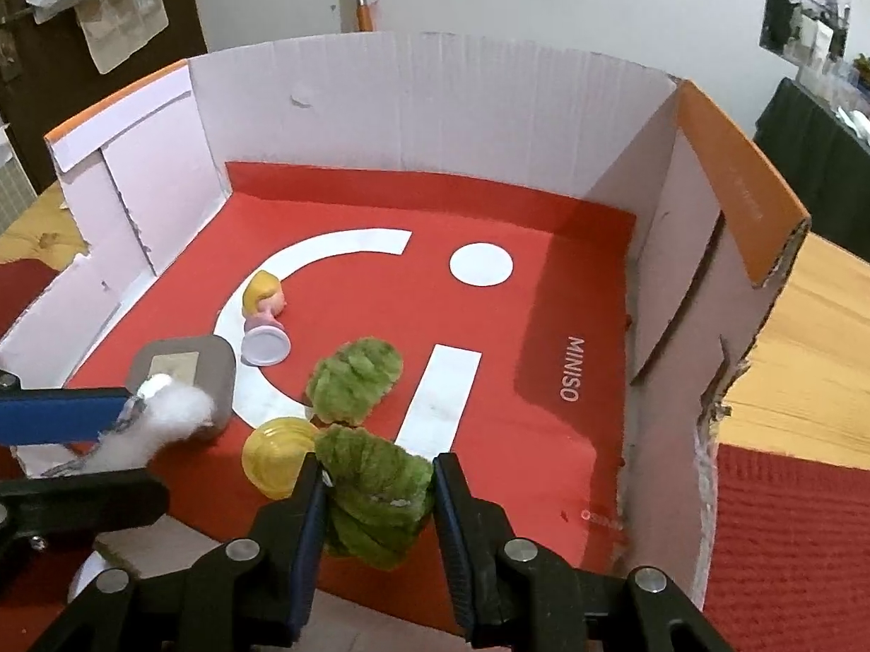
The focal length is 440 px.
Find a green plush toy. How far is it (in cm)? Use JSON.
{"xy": [359, 374], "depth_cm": 15.3}
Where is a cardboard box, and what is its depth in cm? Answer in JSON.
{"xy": [190, 170], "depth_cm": 24.5}
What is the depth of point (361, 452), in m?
0.107
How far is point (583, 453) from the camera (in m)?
0.143
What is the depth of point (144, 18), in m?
0.887
